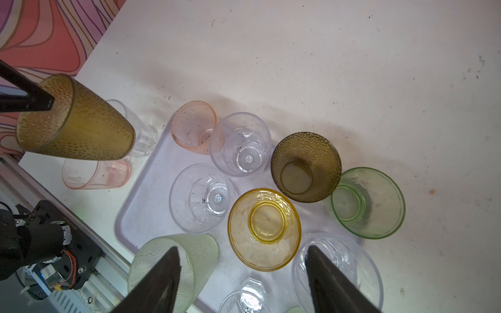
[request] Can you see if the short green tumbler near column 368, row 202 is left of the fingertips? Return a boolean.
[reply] False
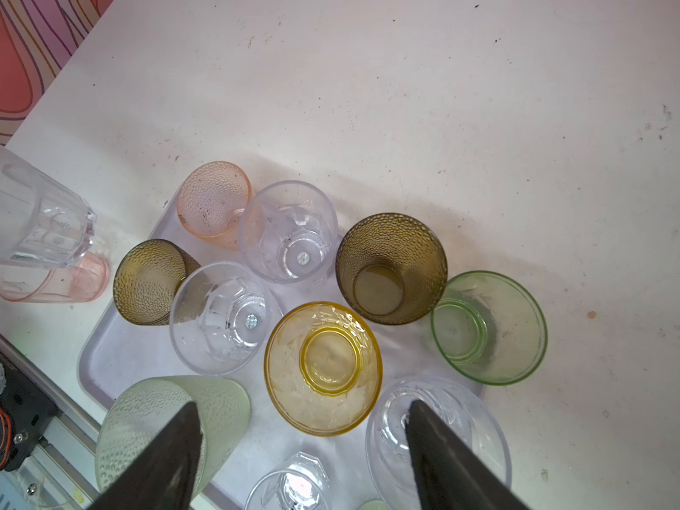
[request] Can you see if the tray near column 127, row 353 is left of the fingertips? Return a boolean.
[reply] True
